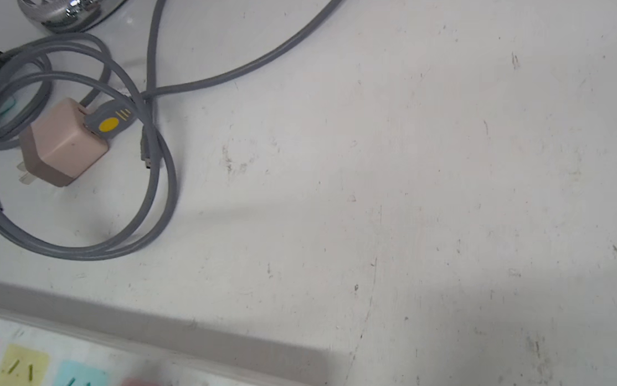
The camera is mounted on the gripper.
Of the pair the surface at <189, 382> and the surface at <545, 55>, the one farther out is the surface at <545, 55>.
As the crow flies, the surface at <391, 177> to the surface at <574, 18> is 12.6 cm.
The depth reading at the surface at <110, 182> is 27.6 cm.
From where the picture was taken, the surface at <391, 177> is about 19.8 cm away.
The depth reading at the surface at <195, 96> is 28.0 cm.
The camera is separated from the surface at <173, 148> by 26.7 cm.
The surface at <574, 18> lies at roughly 19.7 cm from the camera.
